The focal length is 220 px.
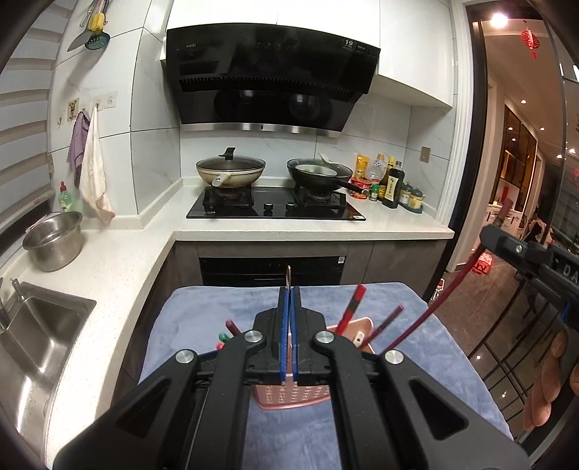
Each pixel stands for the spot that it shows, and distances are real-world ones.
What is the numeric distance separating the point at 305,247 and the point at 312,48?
816mm

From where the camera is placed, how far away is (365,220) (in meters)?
0.947

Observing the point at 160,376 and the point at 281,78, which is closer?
the point at 160,376

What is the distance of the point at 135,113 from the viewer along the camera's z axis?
1.738 ft

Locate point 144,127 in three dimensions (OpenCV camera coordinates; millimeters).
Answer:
(-536, -397, 623)

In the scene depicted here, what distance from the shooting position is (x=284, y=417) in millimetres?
274

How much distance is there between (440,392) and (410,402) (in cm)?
1.2

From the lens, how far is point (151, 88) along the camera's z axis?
589mm

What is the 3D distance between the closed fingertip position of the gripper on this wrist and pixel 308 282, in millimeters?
827

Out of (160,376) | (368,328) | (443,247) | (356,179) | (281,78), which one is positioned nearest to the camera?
(160,376)

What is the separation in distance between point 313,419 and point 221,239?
62.9 centimetres

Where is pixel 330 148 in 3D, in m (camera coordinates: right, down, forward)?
(0.243, -0.516, 1.250)

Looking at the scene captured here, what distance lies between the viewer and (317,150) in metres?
1.242

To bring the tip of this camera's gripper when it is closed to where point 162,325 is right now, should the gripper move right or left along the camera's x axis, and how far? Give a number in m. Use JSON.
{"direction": "left", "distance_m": 0.297}

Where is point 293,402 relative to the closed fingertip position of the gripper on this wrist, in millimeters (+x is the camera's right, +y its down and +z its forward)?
(6, 241, 158)

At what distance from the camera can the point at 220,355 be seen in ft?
0.226

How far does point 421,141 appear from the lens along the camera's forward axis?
1143 mm

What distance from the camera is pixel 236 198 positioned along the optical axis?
985 millimetres

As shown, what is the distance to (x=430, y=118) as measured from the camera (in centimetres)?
102.3

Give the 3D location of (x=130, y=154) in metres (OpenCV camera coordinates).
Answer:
(-0.531, -0.266, 0.566)

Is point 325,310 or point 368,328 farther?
point 325,310

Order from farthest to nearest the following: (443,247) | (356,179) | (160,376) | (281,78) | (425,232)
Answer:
1. (356,179)
2. (443,247)
3. (425,232)
4. (281,78)
5. (160,376)

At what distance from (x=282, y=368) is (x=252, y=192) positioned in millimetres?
1107

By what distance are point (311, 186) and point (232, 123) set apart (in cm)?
54.5

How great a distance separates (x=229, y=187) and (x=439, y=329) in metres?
0.923

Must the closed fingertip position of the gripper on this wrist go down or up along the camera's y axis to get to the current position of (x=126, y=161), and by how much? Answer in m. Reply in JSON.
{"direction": "up", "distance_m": 0.281}

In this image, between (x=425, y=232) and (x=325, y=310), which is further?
(x=425, y=232)
